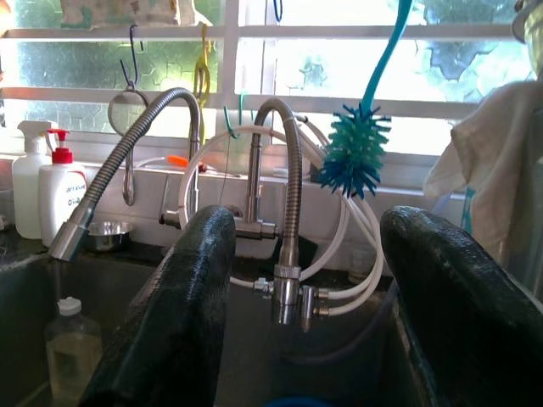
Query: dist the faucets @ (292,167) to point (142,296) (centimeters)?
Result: Roughly 27 centimeters in a straight line.
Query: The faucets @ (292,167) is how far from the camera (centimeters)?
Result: 33 centimeters or so.
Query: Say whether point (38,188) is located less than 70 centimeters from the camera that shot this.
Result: yes
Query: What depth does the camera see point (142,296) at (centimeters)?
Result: It's about 6 centimeters away.
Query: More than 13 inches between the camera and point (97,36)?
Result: yes
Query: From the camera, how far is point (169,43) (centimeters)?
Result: I'd estimate 55 centimeters.
